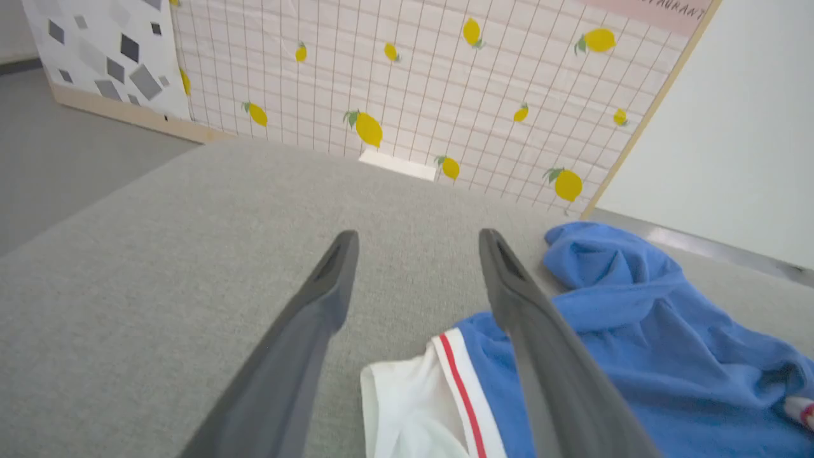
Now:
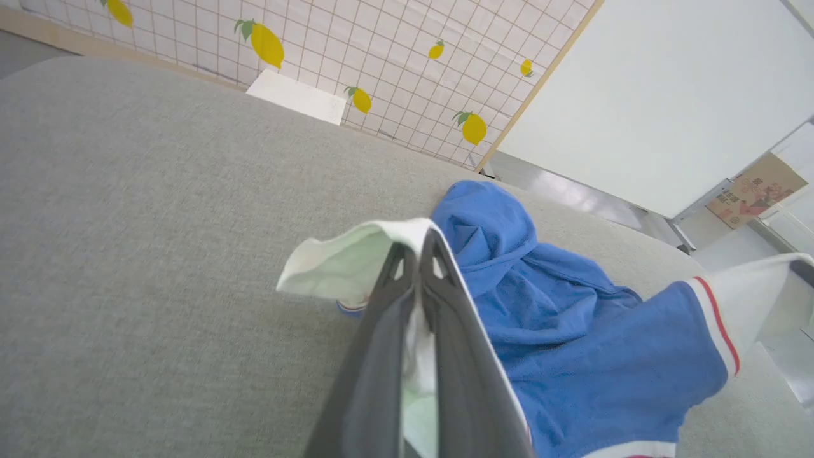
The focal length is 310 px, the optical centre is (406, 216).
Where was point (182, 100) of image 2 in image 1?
[308, 165]
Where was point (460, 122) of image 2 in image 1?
[552, 179]
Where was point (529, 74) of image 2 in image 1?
[624, 123]
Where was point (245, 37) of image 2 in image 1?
[351, 124]
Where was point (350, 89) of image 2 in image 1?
[439, 158]
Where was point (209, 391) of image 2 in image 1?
[326, 424]
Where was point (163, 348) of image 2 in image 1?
hidden
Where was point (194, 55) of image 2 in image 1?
[309, 143]
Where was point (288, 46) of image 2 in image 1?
[386, 128]
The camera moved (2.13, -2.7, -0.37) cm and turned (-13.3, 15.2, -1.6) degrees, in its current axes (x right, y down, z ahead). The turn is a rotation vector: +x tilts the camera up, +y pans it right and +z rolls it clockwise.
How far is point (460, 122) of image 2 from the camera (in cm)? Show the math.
In image 1: (552, 179)
Lens distortion: small
Corrected for the turn = (552, 179) rotated by (13.3, -15.2, 1.6) degrees = (467, 112)
Parallax in y = 112 - 122 = -10 px
Pixels from centre = 112 - 216 = -104 px
Depth = (focal length * move down - pixels from centre * move ahead) / parallax = (310 * (-2.7) - (-104) * (-0.37)) / (-10) = (-837 - 38.48) / (-10) = -875.48 / (-10) = 87.5 cm
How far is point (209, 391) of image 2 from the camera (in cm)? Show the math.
In image 1: (326, 424)
Lens distortion: small
Corrected for the turn = (326, 424) rotated by (13.3, -15.2, 1.6) degrees = (241, 344)
Parallax in y = 344 - 391 = -47 px
Pixels from centre = 344 - 216 = 128 px
Depth = (focal length * move down - pixels from centre * move ahead) / parallax = (310 * (-2.7) - 128 * (-0.37)) / (-47) = (-837 - (-47.36)) / (-47) = -789.64 / (-47) = 16.8 cm
